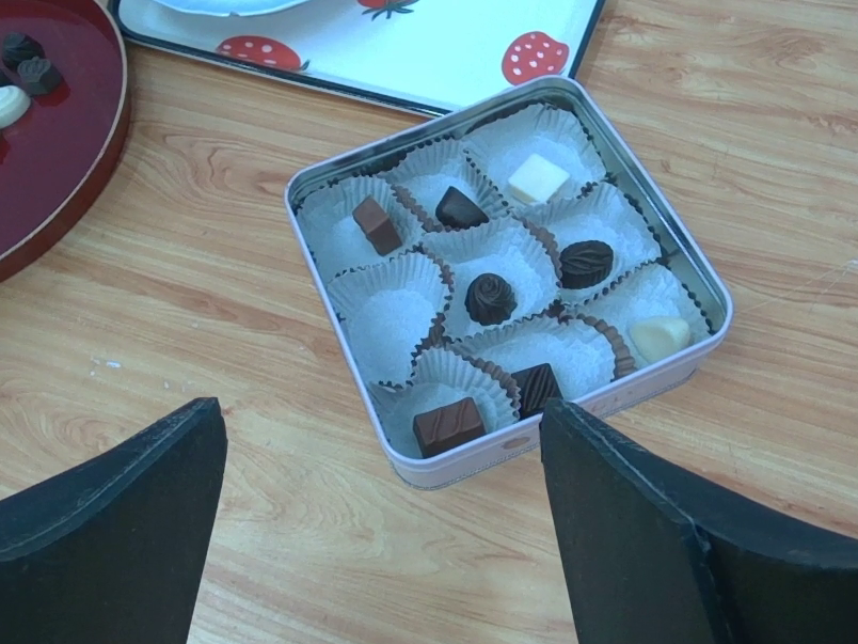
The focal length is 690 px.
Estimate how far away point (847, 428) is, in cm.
35.5
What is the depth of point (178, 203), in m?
0.457
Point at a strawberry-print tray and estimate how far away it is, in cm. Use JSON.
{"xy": [442, 28], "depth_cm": 49.1}
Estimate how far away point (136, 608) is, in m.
0.100
